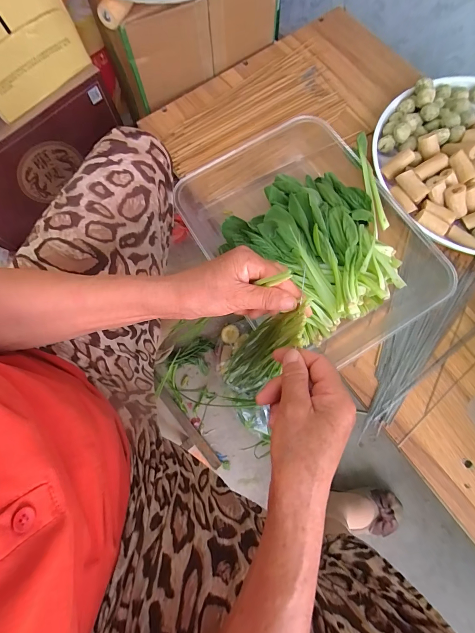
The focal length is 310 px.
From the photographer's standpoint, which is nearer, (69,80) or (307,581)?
(307,581)

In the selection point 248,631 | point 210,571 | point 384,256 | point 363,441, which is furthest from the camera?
point 363,441

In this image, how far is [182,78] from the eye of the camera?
1.931ft

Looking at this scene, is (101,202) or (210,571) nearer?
(210,571)

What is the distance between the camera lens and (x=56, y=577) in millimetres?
175

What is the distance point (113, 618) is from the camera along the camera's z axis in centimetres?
25.8

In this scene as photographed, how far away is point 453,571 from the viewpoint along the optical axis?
1.983 feet

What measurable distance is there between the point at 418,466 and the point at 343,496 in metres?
0.238

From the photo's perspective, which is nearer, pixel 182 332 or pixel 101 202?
pixel 101 202

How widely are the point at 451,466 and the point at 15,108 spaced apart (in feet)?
3.013

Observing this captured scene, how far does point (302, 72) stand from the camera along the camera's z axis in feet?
1.938

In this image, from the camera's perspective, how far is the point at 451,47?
2.325 feet

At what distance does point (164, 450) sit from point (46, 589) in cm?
23.6

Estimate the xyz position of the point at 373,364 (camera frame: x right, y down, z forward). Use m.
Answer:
(0.194, 0.069, 0.441)

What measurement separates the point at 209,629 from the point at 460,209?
1.947ft

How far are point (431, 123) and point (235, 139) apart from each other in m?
0.334

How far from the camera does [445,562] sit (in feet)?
1.999

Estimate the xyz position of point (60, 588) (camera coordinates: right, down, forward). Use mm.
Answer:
(-102, 157, 177)

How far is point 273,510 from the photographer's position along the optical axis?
0.710ft

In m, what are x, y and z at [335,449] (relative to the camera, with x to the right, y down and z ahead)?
(0.072, 0.098, 0.226)

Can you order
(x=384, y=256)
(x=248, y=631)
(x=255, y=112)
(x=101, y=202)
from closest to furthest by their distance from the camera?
(x=248, y=631) < (x=101, y=202) < (x=384, y=256) < (x=255, y=112)

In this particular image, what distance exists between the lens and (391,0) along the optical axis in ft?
2.445

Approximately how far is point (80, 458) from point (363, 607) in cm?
28.0
